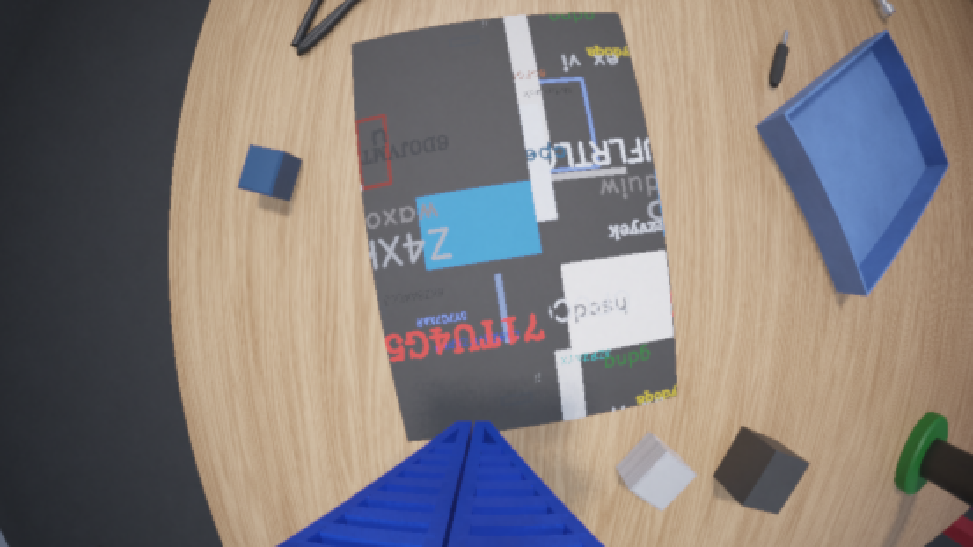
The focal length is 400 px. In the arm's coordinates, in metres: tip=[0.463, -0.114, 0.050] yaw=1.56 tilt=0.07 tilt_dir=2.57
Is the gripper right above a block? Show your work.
Block: at (270, 173)
Where the gripper would land: (479, 375)
Gap right in the image ≈ -0.104 m
Gap up in the image ≈ 0.094 m
Image right, in the arm's axes = (cos(yaw), sin(yaw)) = (cos(1.56), sin(1.56)) = (0.011, 1.000)
Image up, in the arm's axes = (-sin(yaw), cos(yaw)) = (-1.000, 0.011)
Move = gap right × image right + gap up × image up = -0.104 × (0.011, 1.000) + 0.094 × (-1.000, 0.011) = (-0.095, -0.103) m
Goal = tip + move = (0.463, -0.114) + (-0.095, -0.103) = (0.368, -0.217) m
Length of the move = √((-0.095)² + (-0.103)²) = 0.140 m
Lined up (within 0.02 m)? 0.140 ≥ 0.02, so no
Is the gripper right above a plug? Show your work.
Plug: at (778, 62)
Where the gripper would land: (479, 375)
Gap right in the image ≈ 0.187 m
Gap up in the image ≈ 0.181 m
Image right, in the arm's axes = (cos(yaw), sin(yaw)) = (cos(1.56), sin(1.56)) = (0.011, 1.000)
Image up, in the arm's axes = (-sin(yaw), cos(yaw)) = (-1.000, 0.011)
Move = gap right × image right + gap up × image up = 0.187 × (0.011, 1.000) + 0.181 × (-1.000, 0.011) = (-0.179, 0.189) m
Goal = tip + move = (0.463, -0.114) + (-0.179, 0.189) = (0.284, 0.075) m
Length of the move = √((-0.179)² + 0.189²) = 0.260 m
Lined up (within 0.02 m)? 0.260 ≥ 0.02, so no
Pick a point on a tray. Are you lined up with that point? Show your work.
Tray: at (859, 160)
Where the gripper would land: (479, 375)
Gap right in the image ≈ 0.270 m
Gap up in the image ≈ 0.128 m
Image right, in the arm's axes = (cos(yaw), sin(yaw)) = (cos(1.56), sin(1.56)) = (0.011, 1.000)
Image up, in the arm's axes = (-sin(yaw), cos(yaw)) = (-1.000, 0.011)
Move = gap right × image right + gap up × image up = 0.270 × (0.011, 1.000) + 0.128 × (-1.000, 0.011) = (-0.125, 0.271) m
Goal = tip + move = (0.463, -0.114) + (-0.125, 0.271) = (0.338, 0.157) m
Length of the move = √((-0.125)² + 0.271²) = 0.298 m
Lined up (within 0.02 m)? 0.298 ≥ 0.02, so no
